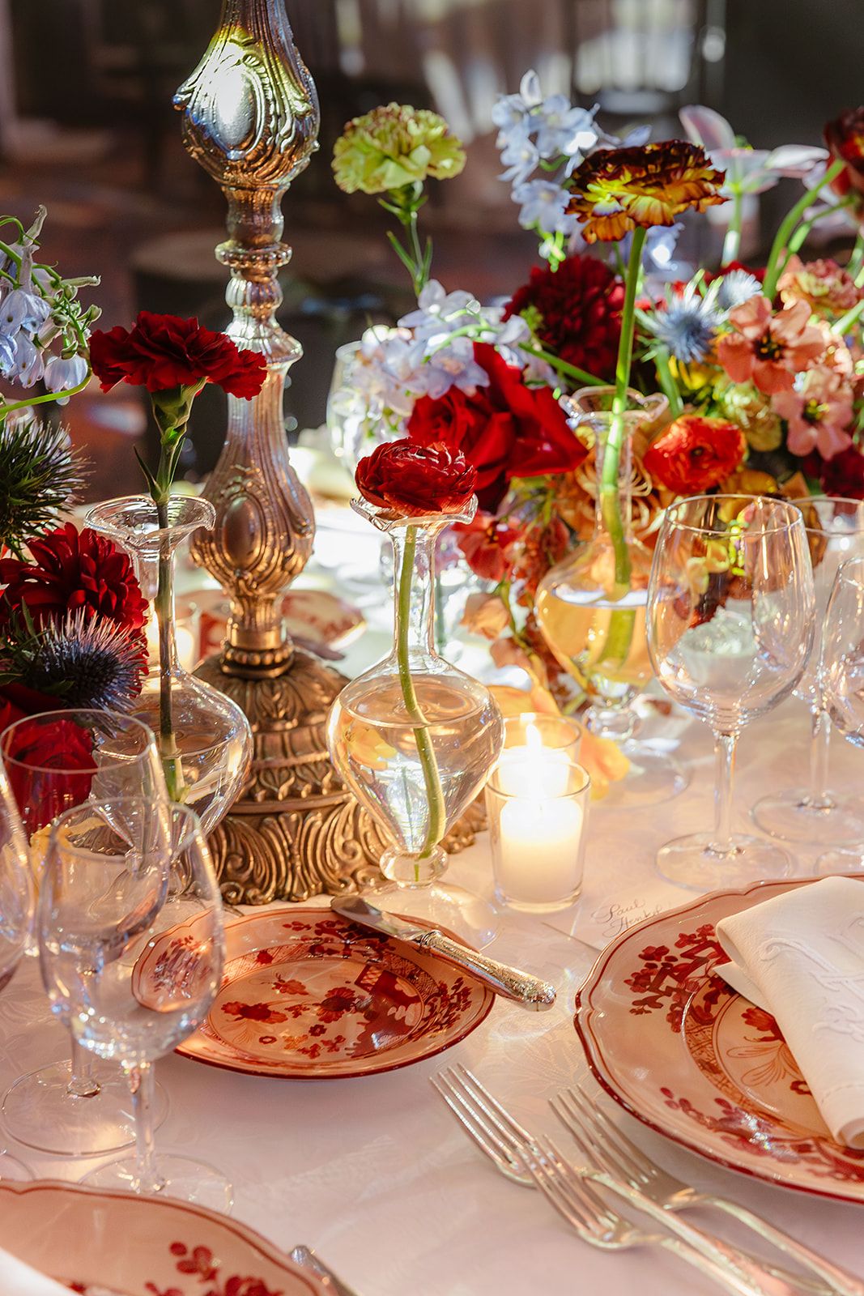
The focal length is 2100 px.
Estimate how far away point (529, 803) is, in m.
1.15
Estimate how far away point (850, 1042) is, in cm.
95.9
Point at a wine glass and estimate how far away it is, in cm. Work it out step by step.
Pixel: (135, 961)
Edge pixels: (116, 801), (158, 1190)
Span in pixels = sqrt((158 - 116)**2 + (1190 - 801)**2) = 391 px
Physical span ~ 16.7 cm
Depth = focal length * physical span / span in pixels = 2100 * 16.7 / 391 = 89.7 cm
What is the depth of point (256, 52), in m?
1.15
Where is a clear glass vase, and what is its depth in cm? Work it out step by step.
Pixel: (417, 736)
Edge pixels: (402, 518), (433, 919)
Span in pixels = sqrt((433 - 402)**2 + (919 - 518)**2) = 402 px
Physical span ~ 21.4 cm
Depth = focal length * physical span / span in pixels = 2100 * 21.4 / 402 = 111.8 cm
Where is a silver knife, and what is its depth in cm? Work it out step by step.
Pixel: (453, 952)
Edge pixels: (333, 898), (553, 1002)
Span in pixels = sqrt((553 - 333)**2 + (1002 - 898)**2) = 243 px
Physical span ~ 12.2 cm
Depth = focal length * physical span / span in pixels = 2100 * 12.2 / 243 = 105.4 cm
